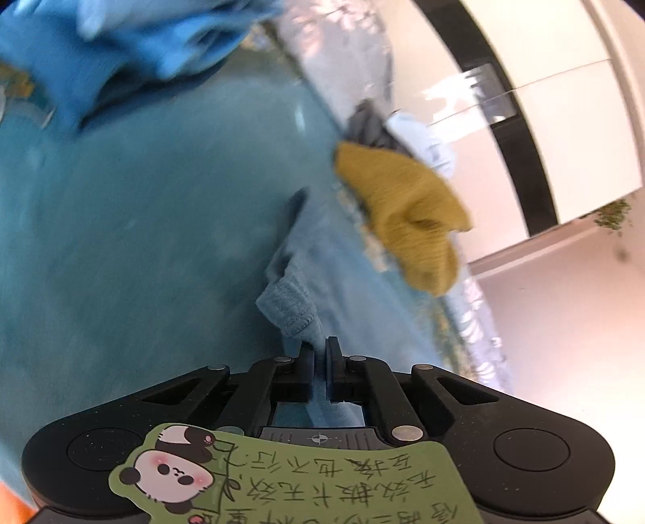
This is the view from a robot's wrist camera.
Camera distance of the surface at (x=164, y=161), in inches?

7.1in

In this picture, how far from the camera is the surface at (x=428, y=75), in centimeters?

141.6cm

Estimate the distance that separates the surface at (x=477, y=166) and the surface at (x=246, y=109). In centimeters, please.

181.8cm

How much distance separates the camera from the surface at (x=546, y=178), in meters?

1.528m

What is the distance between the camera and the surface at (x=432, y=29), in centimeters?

122.9cm

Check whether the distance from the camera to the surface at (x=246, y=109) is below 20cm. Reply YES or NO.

NO

